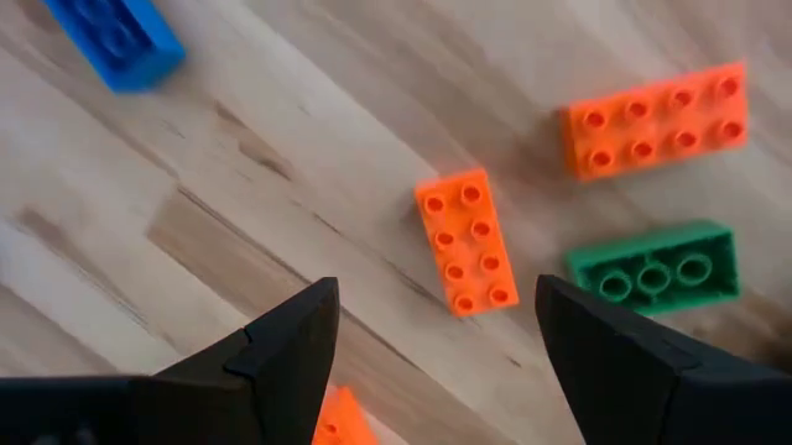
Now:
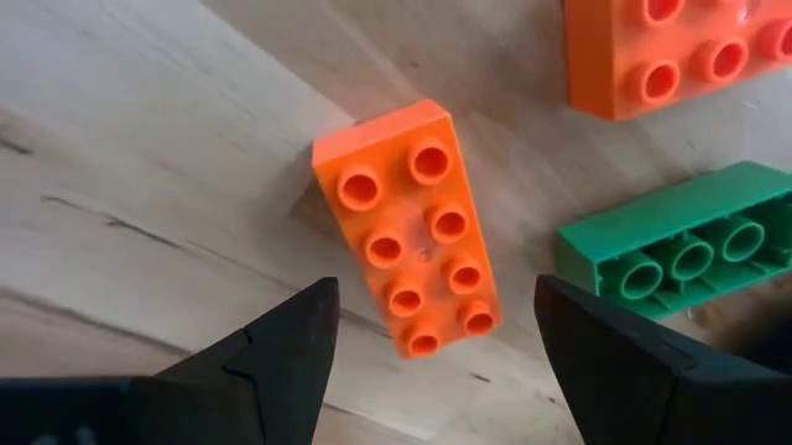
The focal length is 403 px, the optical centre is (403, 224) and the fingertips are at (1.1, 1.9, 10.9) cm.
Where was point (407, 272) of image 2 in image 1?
[457, 254]
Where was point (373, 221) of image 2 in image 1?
[440, 223]
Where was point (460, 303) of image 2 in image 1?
[488, 281]
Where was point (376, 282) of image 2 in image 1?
[440, 259]
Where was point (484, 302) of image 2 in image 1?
[502, 282]
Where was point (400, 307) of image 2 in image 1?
[451, 276]
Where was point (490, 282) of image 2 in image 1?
[508, 272]
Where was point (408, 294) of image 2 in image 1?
[457, 269]
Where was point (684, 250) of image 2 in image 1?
[646, 268]
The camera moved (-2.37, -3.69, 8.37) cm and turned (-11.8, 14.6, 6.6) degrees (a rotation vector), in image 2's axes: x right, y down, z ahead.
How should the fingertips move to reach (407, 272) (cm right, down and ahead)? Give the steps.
In image 1: (457, 254)
Lens distortion: small
With the camera's turn undone = (457, 254) rotated by (11.8, -14.6, -6.6) degrees = (352, 170)
Disparity in y = 170 − 272 = -102 px
Pixels from centre = 170 − 224 = -54 px
Depth = (focal length × move down − pixels from centre × move ahead) ÷ disparity = (403 × (-3.69) − (-54) × 8.37) ÷ (-102) = (-1487.07 − (-451.98)) ÷ (-102) = -1035.09 ÷ (-102) = 10.1 cm
Right of the camera = (x − centre x) × depth ÷ focal length = (407 − 403) × 10.1 ÷ 403 = 0.1 cm
Down from the camera = (y − centre y) × depth ÷ focal length = (272 − 224) × 10.1 ÷ 403 = 1.2 cm
From the fingertips = (right, down, depth) − fingertips = (0.1, 1.2, 10.1) − (1.1, 1.9, 10.9) = (-1.0, -0.7, -0.8) cm
Between the fingers? yes
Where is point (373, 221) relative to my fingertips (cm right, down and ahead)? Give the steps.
In image 1: (440, 223)
Lens distortion: small
With the camera's turn undone = (440, 223) rotated by (11.8, -14.6, -6.6) degrees = (331, 140)
Disparity in y = 140 − 221 = -81 px
Pixels from centre = 140 − 224 = -84 px
Depth = (focal length × move down − pixels from centre × move ahead) ÷ disparity = (403 × (-3.69) − (-84) × 8.37) ÷ (-81) = (-1487.07 − (-703.08)) ÷ (-81) = -783.99 ÷ (-81) = 9.7 cm
Right of the camera = (x − centre x) × depth ÷ focal length = (373 − 403) × 9.7 ÷ 403 = -0.7 cm
Down from the camera = (y − centre y) × depth ÷ focal length = (221 − 224) × 9.7 ÷ 403 = -0.1 cm
From the fingertips = (right, down, depth) − fingertips = (-0.7, -0.1, 9.7) − (1.1, 1.9, 10.9) = (-1.8, -2.0, -1.2) cm
Between the fingers? no
